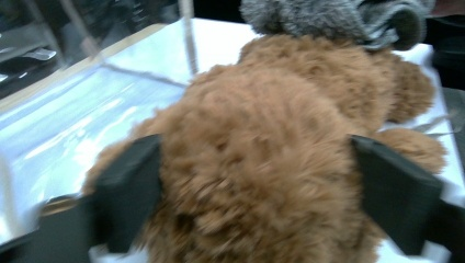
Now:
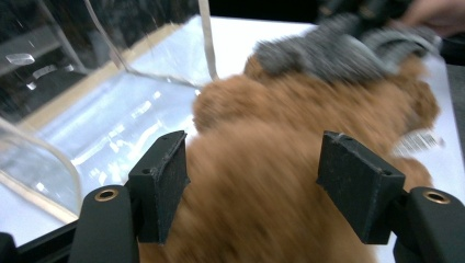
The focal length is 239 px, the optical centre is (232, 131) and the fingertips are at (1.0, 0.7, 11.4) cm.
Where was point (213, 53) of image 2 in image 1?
[192, 44]
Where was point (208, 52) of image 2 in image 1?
[187, 43]
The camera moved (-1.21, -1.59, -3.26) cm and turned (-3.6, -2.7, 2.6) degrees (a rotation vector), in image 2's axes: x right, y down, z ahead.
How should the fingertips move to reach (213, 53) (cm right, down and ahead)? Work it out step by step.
Match in image 1: (192, 44)
Lens distortion: small
Without the rotation = (192, 44) rotated by (3.6, 2.7, -2.6) degrees = (198, 29)
Disparity in y = 29 - 53 = -24 px
Pixels from centre = 29 - 131 = -102 px
Depth = (focal length × move down - pixels from centre × move ahead) / disparity = (239 × (-1.59) - (-102) × (-3.26)) / (-24) = (-380.01 - 332.52) / (-24) = -712.53 / (-24) = 29.7 cm
Right of the camera = (x - centre x) × depth / focal length = (213 - 232) × 29.7 / 239 = -2.4 cm
Down from the camera = (y - centre y) × depth / focal length = (53 - 131) × 29.7 / 239 = -9.7 cm
From the fingertips = (right, down, depth) - fingertips = (-2.4, -9.7, 29.7) - (1.0, 0.7, 11.4) = (-3.4, -10.4, 18.3) cm
Between the fingers? no
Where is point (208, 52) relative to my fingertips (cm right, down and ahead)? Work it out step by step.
Match in image 1: (187, 43)
Lens distortion: small
Without the rotation = (187, 43) rotated by (3.6, 2.7, -2.6) degrees = (193, 28)
Disparity in y = 28 - 52 = -24 px
Pixels from centre = 28 - 131 = -103 px
Depth = (focal length × move down - pixels from centre × move ahead) / disparity = (239 × (-1.59) - (-103) × (-3.26)) / (-24) = (-380.01 - 335.78) / (-24) = -715.79 / (-24) = 29.8 cm
Right of the camera = (x - centre x) × depth / focal length = (208 - 232) × 29.8 / 239 = -3.0 cm
Down from the camera = (y - centre y) × depth / focal length = (52 - 131) × 29.8 / 239 = -9.9 cm
From the fingertips = (right, down, depth) - fingertips = (-3.0, -9.9, 29.8) - (1.0, 0.7, 11.4) = (-4.0, -10.6, 18.4) cm
Between the fingers? no
